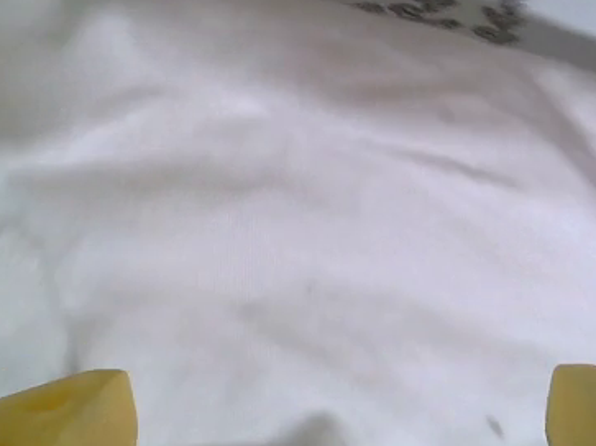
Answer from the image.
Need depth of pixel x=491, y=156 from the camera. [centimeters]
Roughly 14.3 cm
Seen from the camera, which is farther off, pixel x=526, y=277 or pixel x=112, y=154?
Pixel x=526, y=277
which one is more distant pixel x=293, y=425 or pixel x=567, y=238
Pixel x=293, y=425
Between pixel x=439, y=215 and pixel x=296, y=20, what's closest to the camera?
Pixel x=296, y=20
